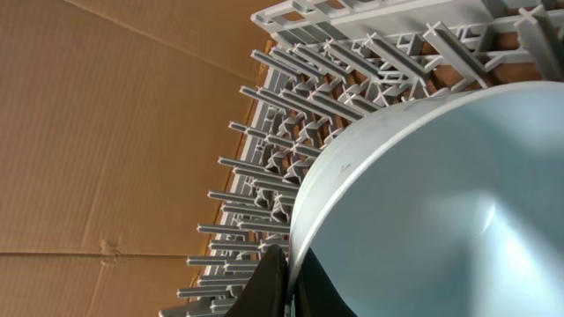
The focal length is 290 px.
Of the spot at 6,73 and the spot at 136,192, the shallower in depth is the spot at 6,73.
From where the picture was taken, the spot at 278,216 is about 395 millimeters away.
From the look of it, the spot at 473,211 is 139 millimeters from the camera.
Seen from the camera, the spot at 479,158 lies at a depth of 127 millimeters.
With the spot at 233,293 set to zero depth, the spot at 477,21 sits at -210 millimeters.
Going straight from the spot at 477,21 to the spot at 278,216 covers 302 millimeters.
